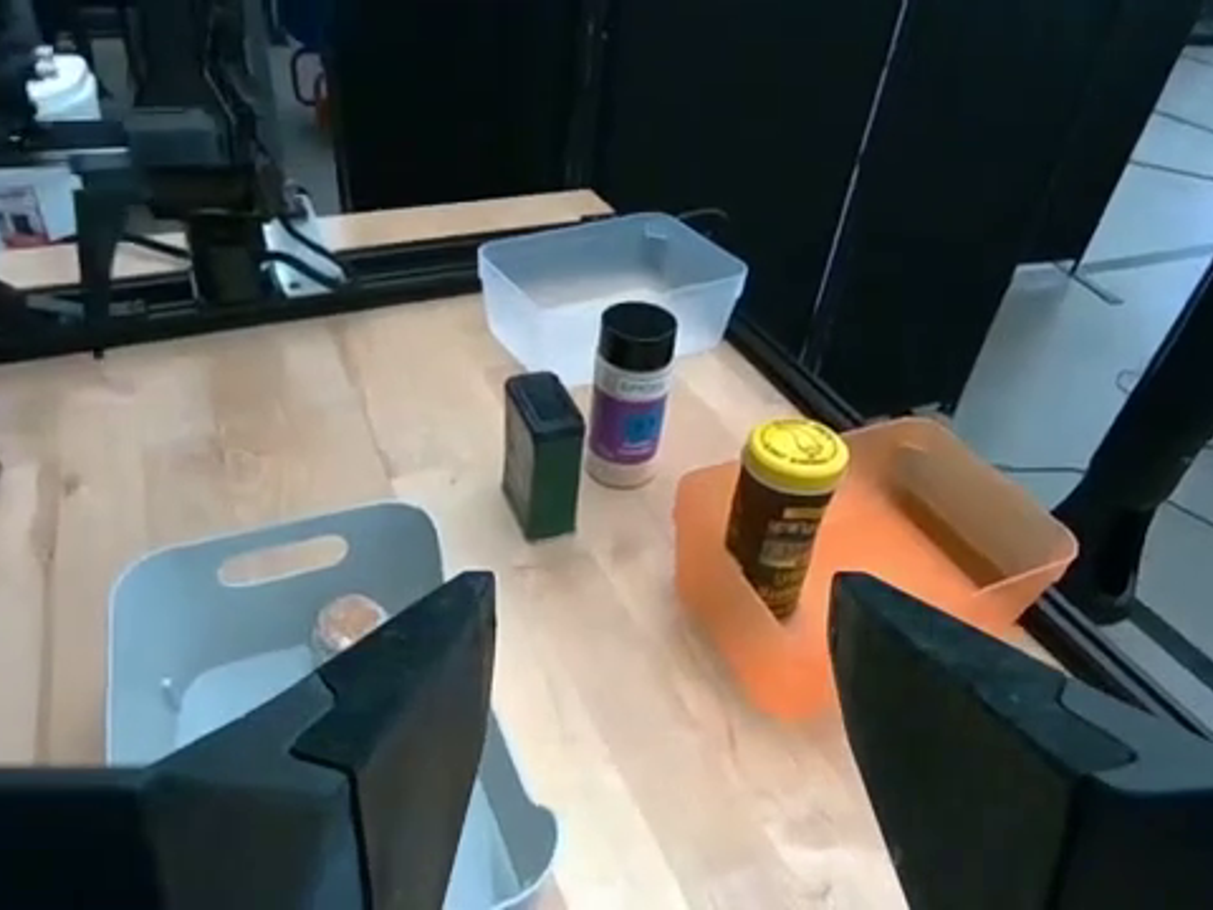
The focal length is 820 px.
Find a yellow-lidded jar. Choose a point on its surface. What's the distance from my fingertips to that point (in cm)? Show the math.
Where the fingertips would meet: at (661, 597), depth ≈ 10.9 cm
Yellow-lidded jar: at (794, 453), depth ≈ 38.9 cm
Forward = object depth - fingertip depth = 38.9 - 10.9 = 28.0 cm
Right of the fingertips ≈ 9.1 cm
Down from the fingertips ≈ -2.1 cm
Straight-line distance = √(forward² + right² + down²) = √(28.0² + 9.1² + (-2.1)²) = 29.5 cm
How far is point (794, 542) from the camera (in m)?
0.406
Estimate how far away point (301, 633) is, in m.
0.404
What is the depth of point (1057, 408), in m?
2.193
